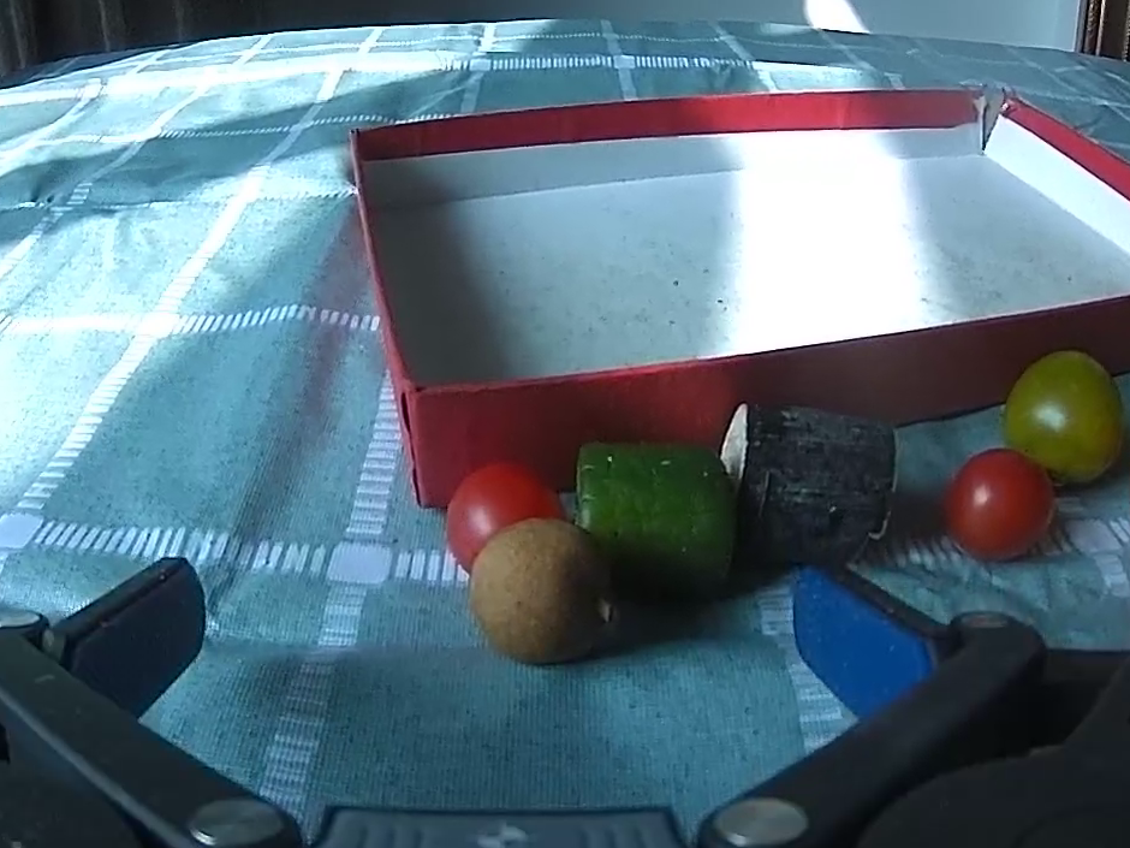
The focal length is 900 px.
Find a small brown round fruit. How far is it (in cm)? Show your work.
Location: (541, 582)
Edge pixels: (532, 518), (548, 663)
Apparent size = sqrt((548 - 532)**2 + (663 - 518)**2) = 146 px
Actual size ~ 2.7 cm
Depth = focal length * actual size / apparent size = 900 * 2.7 / 146 = 16.6 cm
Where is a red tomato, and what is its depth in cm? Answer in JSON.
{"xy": [1003, 496], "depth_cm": 17.5}
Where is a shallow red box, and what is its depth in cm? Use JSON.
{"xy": [608, 267], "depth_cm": 30.9}
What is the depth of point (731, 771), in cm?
14.0
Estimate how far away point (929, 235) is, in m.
0.333
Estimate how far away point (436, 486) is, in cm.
20.4
